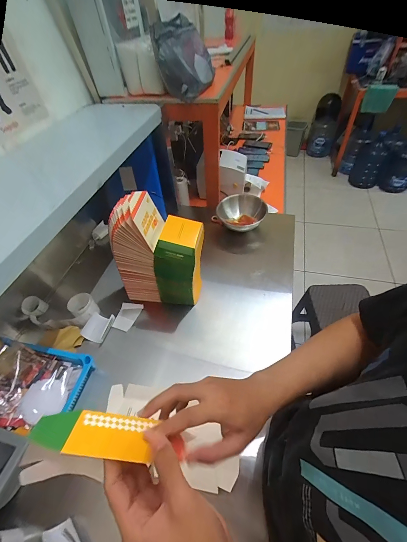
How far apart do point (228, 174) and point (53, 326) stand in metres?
0.896

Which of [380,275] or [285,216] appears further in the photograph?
[380,275]

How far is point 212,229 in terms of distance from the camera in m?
1.219

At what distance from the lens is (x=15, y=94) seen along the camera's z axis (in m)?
0.647

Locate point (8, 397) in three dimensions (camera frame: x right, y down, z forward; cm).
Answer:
(-44.7, 29.1, 57.2)

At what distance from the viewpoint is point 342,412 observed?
0.933 ft

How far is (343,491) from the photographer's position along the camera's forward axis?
0.256m

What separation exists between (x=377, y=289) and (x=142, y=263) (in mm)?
1791

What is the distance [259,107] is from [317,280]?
4.387 feet

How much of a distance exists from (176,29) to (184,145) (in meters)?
0.545

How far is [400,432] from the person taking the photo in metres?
0.212

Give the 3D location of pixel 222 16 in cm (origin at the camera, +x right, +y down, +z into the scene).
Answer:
(10.3, -140.9, 137.5)

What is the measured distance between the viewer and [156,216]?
2.101 ft

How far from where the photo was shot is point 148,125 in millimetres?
837

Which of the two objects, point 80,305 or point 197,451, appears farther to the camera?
point 80,305

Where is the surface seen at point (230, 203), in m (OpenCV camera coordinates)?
(0.109, -0.269, 0.995)

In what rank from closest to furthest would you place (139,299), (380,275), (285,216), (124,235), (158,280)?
(124,235) < (158,280) < (139,299) < (285,216) < (380,275)

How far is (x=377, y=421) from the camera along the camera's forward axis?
0.236m

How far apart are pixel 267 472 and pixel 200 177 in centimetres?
103.0

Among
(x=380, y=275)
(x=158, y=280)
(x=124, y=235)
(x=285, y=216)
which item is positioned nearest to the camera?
(x=124, y=235)

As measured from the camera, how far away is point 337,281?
1.910 m

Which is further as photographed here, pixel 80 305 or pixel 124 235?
pixel 80 305

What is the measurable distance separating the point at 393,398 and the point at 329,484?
5.30 inches
